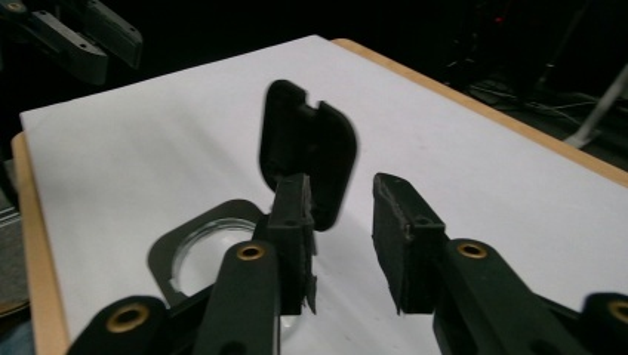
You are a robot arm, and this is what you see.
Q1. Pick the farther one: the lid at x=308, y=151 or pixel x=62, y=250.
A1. pixel x=62, y=250

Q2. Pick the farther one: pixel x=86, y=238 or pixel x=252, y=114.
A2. pixel x=252, y=114

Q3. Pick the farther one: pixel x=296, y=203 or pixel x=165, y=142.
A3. pixel x=165, y=142

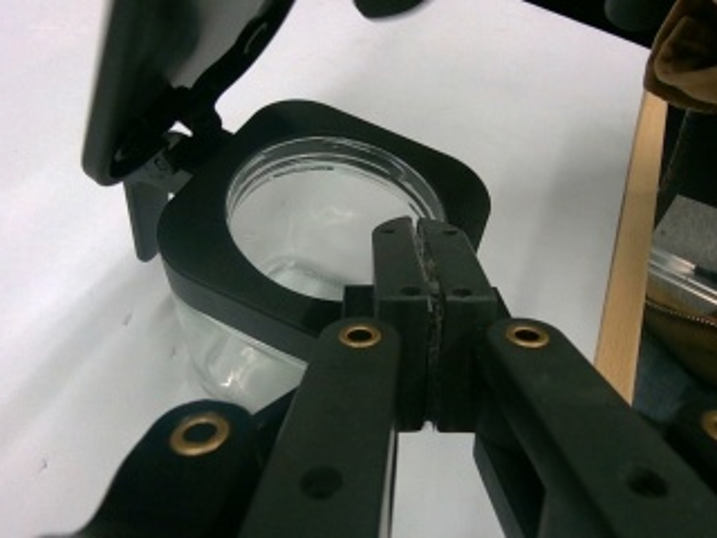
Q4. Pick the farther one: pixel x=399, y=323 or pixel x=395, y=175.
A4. pixel x=395, y=175

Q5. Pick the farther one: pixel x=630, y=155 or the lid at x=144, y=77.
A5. pixel x=630, y=155

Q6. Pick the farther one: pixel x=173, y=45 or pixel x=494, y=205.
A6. pixel x=494, y=205

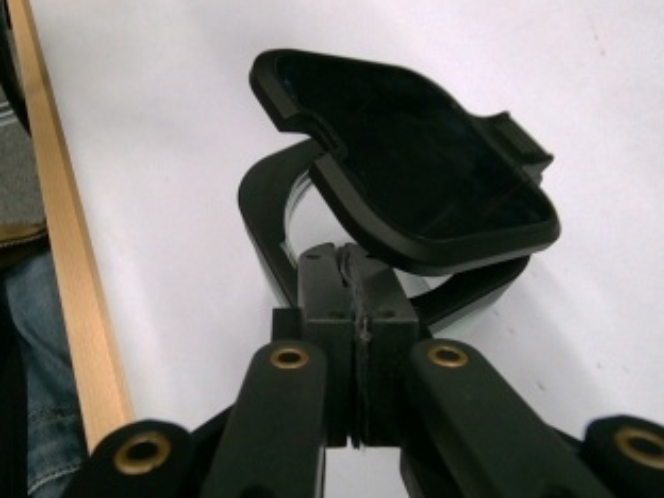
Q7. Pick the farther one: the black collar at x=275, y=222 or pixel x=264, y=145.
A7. pixel x=264, y=145

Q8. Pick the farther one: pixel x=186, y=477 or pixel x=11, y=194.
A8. pixel x=11, y=194

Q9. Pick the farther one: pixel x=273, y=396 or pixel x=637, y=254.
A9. pixel x=637, y=254

